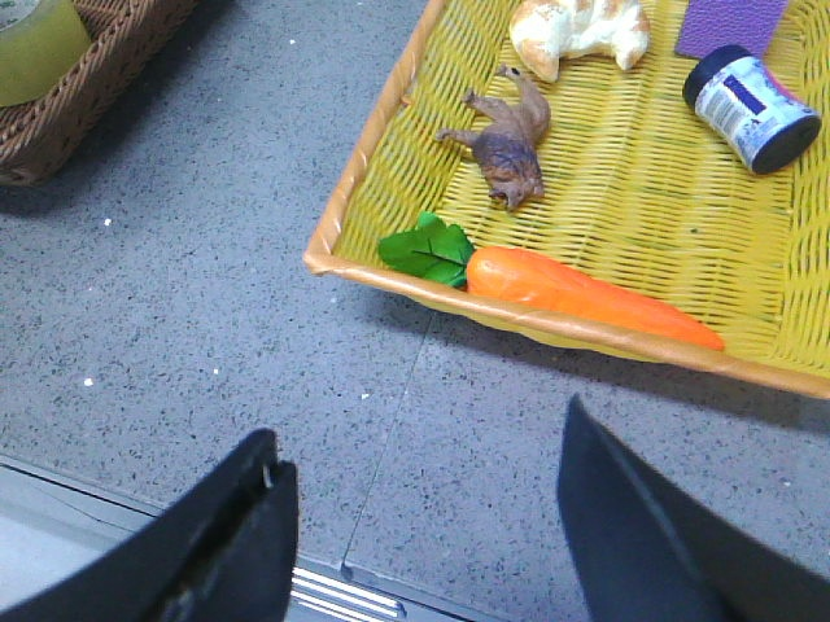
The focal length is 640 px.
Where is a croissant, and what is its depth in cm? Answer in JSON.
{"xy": [549, 29], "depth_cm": 44.7}
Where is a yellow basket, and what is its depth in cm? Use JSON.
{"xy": [652, 207], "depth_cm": 40.6}
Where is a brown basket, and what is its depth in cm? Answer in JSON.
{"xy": [42, 130], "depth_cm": 39.7}
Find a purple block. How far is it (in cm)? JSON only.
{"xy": [716, 22], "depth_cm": 44.7}
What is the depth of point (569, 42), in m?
0.458
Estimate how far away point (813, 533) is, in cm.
30.6
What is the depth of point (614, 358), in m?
0.360
